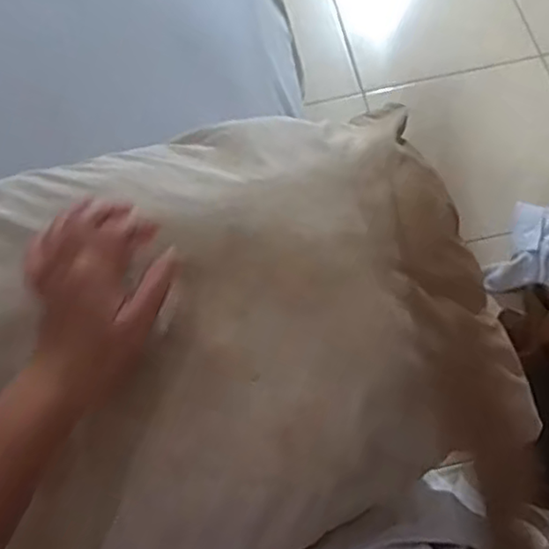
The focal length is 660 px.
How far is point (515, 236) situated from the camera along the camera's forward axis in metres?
1.227

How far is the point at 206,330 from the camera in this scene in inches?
19.25

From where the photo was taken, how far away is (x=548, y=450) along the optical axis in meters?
1.008

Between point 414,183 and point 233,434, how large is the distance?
28.1 cm

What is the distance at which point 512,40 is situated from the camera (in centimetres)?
146.8

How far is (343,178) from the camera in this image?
54.3 centimetres

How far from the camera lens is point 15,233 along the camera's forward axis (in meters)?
0.530

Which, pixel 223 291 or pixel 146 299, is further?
pixel 223 291

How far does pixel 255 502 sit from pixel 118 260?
0.655 feet

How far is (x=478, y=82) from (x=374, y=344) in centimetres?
106.7

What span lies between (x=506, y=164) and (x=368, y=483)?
0.979 m

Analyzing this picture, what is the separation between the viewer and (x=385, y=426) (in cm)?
50.1

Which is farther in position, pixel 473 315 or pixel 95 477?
pixel 473 315

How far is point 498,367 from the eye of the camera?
576mm

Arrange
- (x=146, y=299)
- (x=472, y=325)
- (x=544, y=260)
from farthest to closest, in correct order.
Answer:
(x=544, y=260)
(x=472, y=325)
(x=146, y=299)

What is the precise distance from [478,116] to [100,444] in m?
1.127

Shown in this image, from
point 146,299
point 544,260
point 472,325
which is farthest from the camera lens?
point 544,260

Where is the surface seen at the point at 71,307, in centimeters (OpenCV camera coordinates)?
(-13.3, 2.3, 43.6)

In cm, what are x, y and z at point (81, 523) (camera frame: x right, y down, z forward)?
(-13.9, 18.0, 47.0)

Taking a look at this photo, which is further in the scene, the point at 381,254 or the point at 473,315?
the point at 473,315

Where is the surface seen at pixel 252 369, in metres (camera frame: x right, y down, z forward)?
(-0.016, 0.070, 0.480)

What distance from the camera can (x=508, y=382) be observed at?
577 millimetres

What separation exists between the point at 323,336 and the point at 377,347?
0.044 meters
